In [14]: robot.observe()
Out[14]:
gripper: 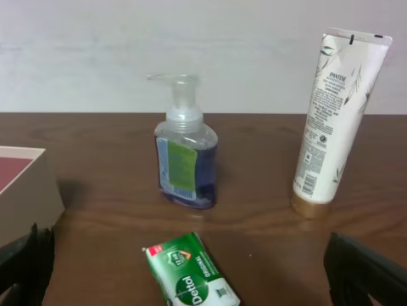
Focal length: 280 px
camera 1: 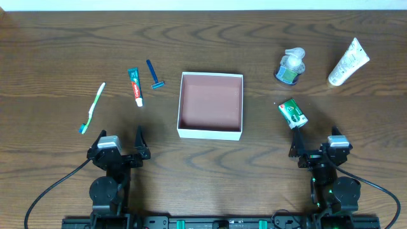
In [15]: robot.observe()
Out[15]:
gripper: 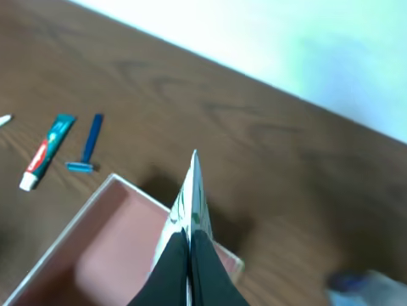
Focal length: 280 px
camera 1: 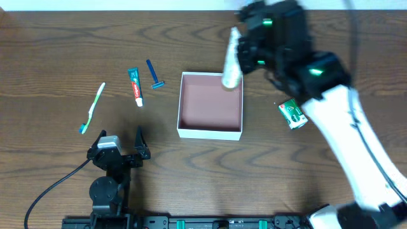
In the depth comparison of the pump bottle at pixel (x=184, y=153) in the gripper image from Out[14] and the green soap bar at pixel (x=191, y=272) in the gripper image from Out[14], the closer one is the green soap bar.
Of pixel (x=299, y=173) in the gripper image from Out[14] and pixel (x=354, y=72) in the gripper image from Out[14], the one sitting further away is pixel (x=299, y=173) in the gripper image from Out[14].
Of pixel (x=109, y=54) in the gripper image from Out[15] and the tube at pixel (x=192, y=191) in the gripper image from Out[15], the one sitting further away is pixel (x=109, y=54) in the gripper image from Out[15].
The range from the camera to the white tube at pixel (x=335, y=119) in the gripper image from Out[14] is 27.7 centimetres.
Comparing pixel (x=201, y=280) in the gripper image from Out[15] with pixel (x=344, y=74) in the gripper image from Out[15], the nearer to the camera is pixel (x=201, y=280) in the gripper image from Out[15].
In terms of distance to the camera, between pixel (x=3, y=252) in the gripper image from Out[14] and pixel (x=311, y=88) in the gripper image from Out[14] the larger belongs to pixel (x=311, y=88) in the gripper image from Out[14].
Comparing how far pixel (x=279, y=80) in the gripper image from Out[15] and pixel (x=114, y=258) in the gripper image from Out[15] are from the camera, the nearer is pixel (x=114, y=258) in the gripper image from Out[15].
